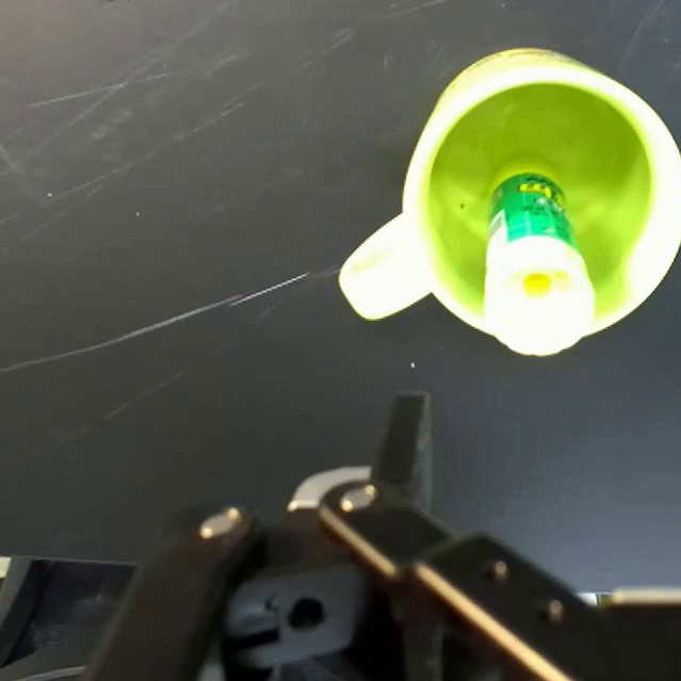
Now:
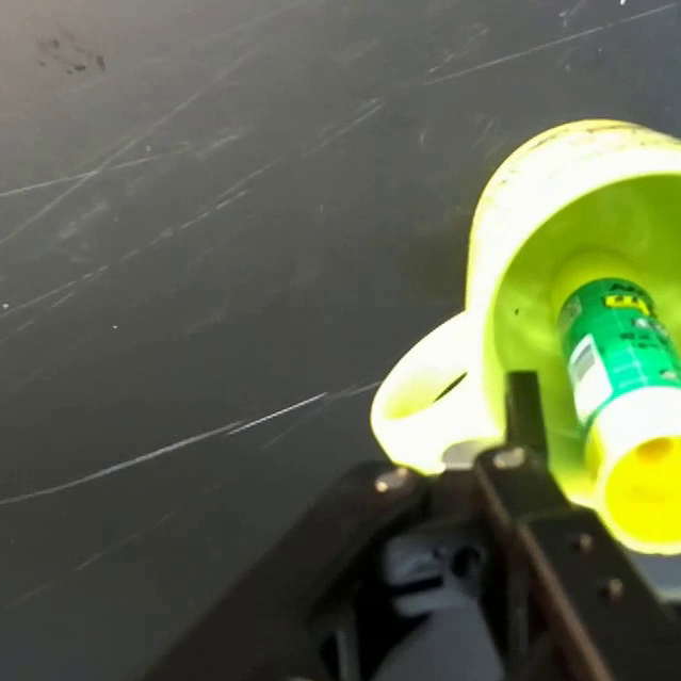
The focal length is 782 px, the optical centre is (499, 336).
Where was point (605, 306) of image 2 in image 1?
[518, 191]
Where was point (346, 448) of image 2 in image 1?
[327, 319]
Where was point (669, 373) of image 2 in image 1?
[550, 229]
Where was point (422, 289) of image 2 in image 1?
[382, 187]
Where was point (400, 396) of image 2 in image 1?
[364, 265]
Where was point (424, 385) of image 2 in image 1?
[383, 257]
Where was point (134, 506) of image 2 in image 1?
[154, 365]
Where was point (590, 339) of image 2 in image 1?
[502, 212]
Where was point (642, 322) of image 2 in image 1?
[542, 200]
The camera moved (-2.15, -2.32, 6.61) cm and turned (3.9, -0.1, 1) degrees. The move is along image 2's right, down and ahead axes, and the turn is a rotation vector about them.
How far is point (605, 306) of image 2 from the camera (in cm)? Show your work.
Same point in image 1: (518, 191)
Lens distortion: small
Without the rotation = (518, 191) rotated by (-3.9, 0.1, -1) degrees = (517, 245)
Parallax in x = 517 - 605 = -88 px
Pixels from centre = 517 - 499 = 18 px
Depth = (focal length × move right - pixels from centre × move ahead) / parallax = (782 × (-2.15) - 18 × 6.61) / (-88) = (-1681.3 - 118.98) / (-88) = -1800.28 / (-88) = 20.5 cm
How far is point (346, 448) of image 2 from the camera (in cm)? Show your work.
Same point in image 1: (327, 319)
Lens distortion: small
Without the rotation = (327, 319) rotated by (-3.9, 0.1, -1) degrees = (328, 375)
Parallax in y = 375 - 448 = -73 px
Pixels from centre = 375 - 336 = 39 px
Depth = (focal length × move down - pixels from centre × move ahead) / parallax = (782 × (-2.32) - 39 × 6.61) / (-73) = (-1814.24 - 257.79) / (-73) = -2072.03 / (-73) = 28.4 cm
